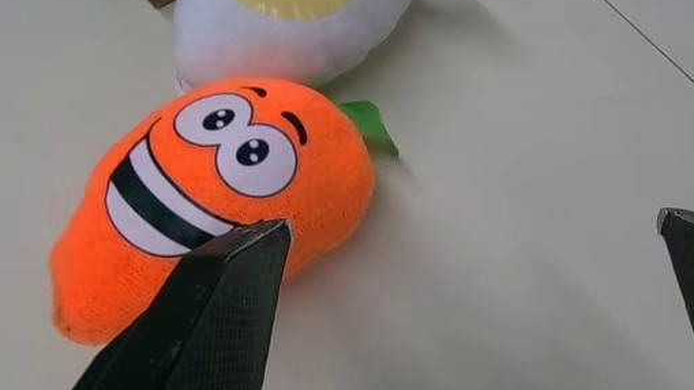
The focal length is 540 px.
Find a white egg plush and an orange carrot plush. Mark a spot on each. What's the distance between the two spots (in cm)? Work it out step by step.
White egg plush: at (292, 2), depth ≈ 18.0 cm
Orange carrot plush: at (235, 154), depth ≈ 14.8 cm
Difference across the image ≈ 5.3 cm
Depth difference = 18.0 - 14.8 = 3.2 cm
Straight-line distance = sqrt(difference across the image^2 + depth difference^2) = sqrt(5.3^2 + 3.2^2) = 6.2 cm
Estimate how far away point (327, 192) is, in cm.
15.9
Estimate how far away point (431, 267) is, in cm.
17.8
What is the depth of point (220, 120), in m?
0.153
